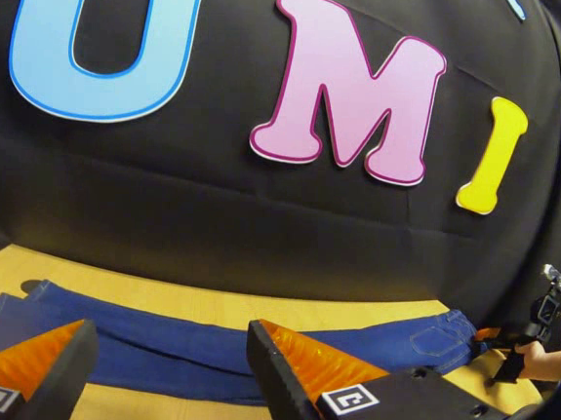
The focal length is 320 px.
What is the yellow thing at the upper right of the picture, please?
It is a yellow cut-out letter I.
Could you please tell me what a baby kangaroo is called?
A joey.
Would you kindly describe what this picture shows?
A pair of dark blue jeans lies on a light wooden surface in front of a black backdrop with colourful letters, with gripper fingers in the foreground and part of another robotic device at the right.
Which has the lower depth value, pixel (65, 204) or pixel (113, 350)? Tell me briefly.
The nearer to the camera, of pixel (65, 204) and pixel (113, 350), is pixel (113, 350).
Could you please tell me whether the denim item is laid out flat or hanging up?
It is laid out flat.
